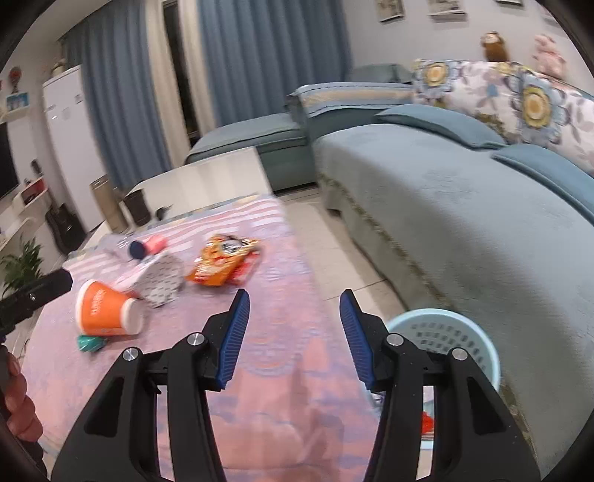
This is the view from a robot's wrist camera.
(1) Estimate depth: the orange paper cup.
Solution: 0.220 metres
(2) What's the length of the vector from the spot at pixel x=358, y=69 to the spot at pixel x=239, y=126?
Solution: 1.238 metres
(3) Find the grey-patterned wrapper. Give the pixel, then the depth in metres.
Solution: x=163, y=280, 0.298 metres
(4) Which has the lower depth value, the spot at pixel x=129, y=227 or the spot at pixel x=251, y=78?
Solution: The spot at pixel x=129, y=227
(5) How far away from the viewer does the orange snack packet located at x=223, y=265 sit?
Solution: 0.317 metres
